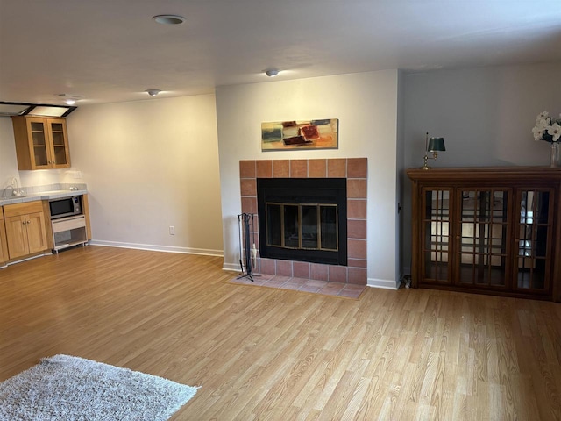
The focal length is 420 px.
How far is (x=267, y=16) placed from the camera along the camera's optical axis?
2270 mm

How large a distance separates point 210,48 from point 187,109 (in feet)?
9.26

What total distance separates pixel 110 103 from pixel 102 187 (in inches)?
51.4

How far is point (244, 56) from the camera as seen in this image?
3.28m

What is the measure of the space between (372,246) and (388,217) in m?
0.37

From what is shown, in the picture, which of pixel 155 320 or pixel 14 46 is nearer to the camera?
pixel 14 46

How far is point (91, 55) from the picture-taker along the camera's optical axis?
10.1 ft

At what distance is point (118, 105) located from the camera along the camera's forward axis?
20.2 feet

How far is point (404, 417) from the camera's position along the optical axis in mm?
2328

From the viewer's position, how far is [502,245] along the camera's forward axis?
4.01 meters

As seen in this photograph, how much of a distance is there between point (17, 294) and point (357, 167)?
391 centimetres

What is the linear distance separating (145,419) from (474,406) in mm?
1869

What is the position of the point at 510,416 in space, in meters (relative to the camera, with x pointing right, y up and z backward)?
(1.26, -1.13, -2.30)

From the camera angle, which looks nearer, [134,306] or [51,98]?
[134,306]

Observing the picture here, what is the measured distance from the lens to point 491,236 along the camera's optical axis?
404 centimetres

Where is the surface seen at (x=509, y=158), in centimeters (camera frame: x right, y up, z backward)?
(232, 53, -424)

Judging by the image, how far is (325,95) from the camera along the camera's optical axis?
14.3ft

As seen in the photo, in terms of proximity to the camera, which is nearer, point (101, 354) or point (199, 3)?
point (199, 3)

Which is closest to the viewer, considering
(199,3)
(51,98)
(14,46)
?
(199,3)

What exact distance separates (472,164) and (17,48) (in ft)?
13.5

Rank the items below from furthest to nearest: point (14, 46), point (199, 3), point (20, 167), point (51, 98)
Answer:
point (20, 167)
point (51, 98)
point (14, 46)
point (199, 3)

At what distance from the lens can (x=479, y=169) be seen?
13.0 feet

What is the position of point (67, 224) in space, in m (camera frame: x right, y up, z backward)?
(-3.30, -0.22, -6.48)
